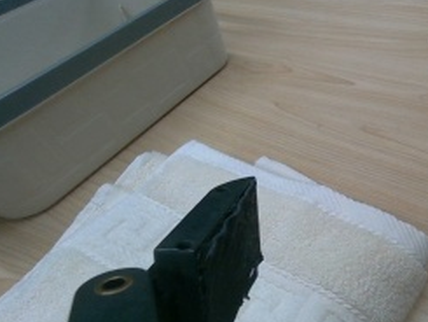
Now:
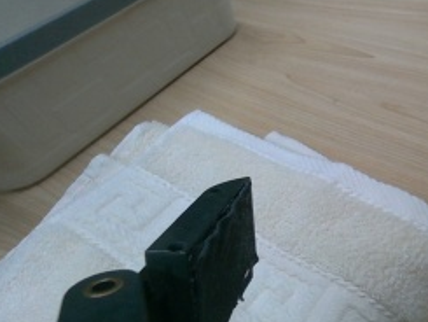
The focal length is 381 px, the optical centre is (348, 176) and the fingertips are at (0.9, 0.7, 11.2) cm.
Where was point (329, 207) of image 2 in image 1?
[311, 225]
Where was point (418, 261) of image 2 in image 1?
[389, 270]
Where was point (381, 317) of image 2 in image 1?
[357, 321]
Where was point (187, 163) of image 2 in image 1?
[185, 190]
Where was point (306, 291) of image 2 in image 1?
[291, 300]
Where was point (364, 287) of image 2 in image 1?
[341, 295]
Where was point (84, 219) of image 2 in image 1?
[94, 243]
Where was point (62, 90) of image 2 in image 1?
[68, 125]
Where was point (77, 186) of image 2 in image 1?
[85, 213]
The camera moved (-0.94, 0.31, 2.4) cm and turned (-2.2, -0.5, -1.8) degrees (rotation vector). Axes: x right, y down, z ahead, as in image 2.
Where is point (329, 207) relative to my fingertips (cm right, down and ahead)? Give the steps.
Same point in image 1: (311, 225)
Lens distortion: small
Without the rotation = (311, 225) rotated by (2.2, 0.5, 1.8) degrees = (313, 209)
Parallax in x = 313 − 329 = -16 px
Pixels from centre = 313 − 348 = -35 px
Depth = (focal length × move right − pixels from centre × move ahead) / parallax = (381 × (-0.94) − (-35) × 2.4) / (-16) = (-358.14 − (-84)) / (-16) = -274.14 / (-16) = 17.1 cm
Right of the camera = (x − centre x) × depth / focal length = (329 − 348) × 17.1 / 381 = -0.9 cm
Down from the camera = (y − centre y) × depth / focal length = (207 − 176) × 17.1 / 381 = 1.4 cm
Offset = (right, down, depth) − fingertips = (-0.9, 1.4, 17.1) − (0.9, 0.7, 11.2) = (-1.8, 0.7, 5.9) cm
Between the fingers? no
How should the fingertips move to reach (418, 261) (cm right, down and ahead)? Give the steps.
Same point in image 1: (389, 270)
Lens distortion: small
Without the rotation = (389, 270) rotated by (2.2, 0.5, 1.8) degrees = (389, 256)
Parallax in x = 389 − 418 = -29 px
Pixels from centre = 389 − 348 = 41 px
Depth = (focal length × move right − pixels from centre × move ahead) / parallax = (381 × (-0.94) − 41 × 2.4) / (-29) = (-358.14 − 98.4) / (-29) = -456.54 / (-29) = 15.7 cm
Right of the camera = (x − centre x) × depth / focal length = (418 − 348) × 15.7 / 381 = 2.9 cm
Down from the camera = (y − centre y) × depth / focal length = (261 − 176) × 15.7 / 381 = 3.5 cm
Offset = (right, down, depth) − fingertips = (2.9, 3.5, 15.7) − (0.9, 0.7, 11.2) = (2.0, 2.8, 4.5) cm
Between the fingers? no
